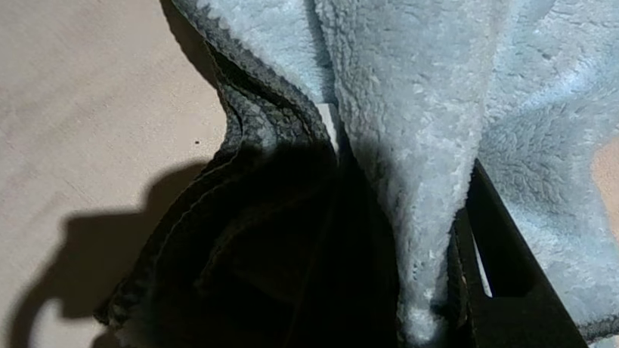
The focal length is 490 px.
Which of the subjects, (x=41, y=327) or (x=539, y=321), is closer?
(x=539, y=321)

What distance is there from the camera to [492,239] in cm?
9.3

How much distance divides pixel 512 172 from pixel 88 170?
127 millimetres

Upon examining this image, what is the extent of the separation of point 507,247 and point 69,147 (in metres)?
0.133

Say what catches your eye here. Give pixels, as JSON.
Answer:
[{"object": "cloth", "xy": [431, 69]}]

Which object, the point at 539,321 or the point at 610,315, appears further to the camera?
the point at 610,315

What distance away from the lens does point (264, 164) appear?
0.427 feet

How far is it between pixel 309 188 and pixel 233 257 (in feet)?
0.086

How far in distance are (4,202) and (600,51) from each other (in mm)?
183

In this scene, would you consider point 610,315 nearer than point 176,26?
Yes

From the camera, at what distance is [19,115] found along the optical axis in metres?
0.160

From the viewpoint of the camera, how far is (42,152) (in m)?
0.159

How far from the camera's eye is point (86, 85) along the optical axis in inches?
6.35

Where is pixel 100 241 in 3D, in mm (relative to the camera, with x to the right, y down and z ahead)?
(-63, 21, 156)

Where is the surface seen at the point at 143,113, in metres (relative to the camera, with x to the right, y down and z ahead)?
(-0.052, -0.019, 0.161)

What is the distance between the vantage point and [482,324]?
0.073 m

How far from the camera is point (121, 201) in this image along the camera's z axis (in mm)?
157

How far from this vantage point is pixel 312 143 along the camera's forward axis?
12.6cm
